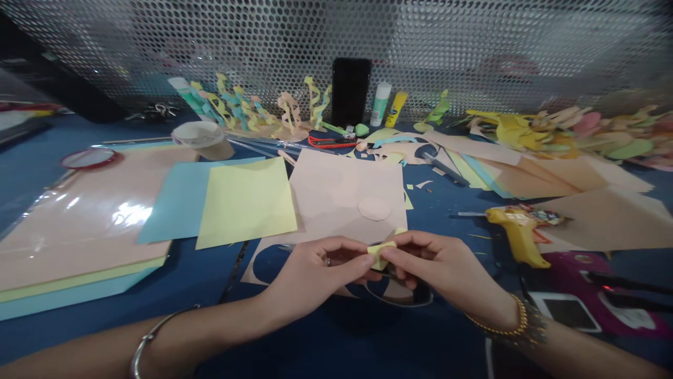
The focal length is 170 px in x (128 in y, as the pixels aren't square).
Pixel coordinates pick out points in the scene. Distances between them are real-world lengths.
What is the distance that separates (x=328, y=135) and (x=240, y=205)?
0.911 feet

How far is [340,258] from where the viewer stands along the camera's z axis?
0.200m

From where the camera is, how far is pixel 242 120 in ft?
1.231

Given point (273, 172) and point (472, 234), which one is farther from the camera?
point (273, 172)

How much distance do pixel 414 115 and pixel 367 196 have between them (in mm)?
341

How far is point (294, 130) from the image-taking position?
0.396 metres

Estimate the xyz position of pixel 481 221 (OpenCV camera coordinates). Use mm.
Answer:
(233, 71, 270)

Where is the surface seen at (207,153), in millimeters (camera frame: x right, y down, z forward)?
(-248, -88, 312)

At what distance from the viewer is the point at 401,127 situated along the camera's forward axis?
1.620 ft

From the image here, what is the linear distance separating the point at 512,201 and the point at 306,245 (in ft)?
1.202

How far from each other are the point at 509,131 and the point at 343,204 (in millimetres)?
470

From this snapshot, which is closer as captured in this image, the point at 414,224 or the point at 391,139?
the point at 414,224

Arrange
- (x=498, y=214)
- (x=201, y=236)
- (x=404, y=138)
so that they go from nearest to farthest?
(x=201, y=236), (x=498, y=214), (x=404, y=138)

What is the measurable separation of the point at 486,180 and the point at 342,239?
0.330 meters

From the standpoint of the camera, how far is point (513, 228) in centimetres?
24.5

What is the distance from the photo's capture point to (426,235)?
0.179 metres

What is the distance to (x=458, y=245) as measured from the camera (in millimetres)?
165

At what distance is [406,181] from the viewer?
1.047 ft

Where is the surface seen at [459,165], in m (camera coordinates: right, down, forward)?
(0.254, -0.065, 0.350)

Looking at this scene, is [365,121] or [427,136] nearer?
[427,136]

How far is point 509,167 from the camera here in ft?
1.111

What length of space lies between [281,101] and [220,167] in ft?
0.684

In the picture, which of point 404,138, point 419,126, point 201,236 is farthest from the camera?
point 419,126
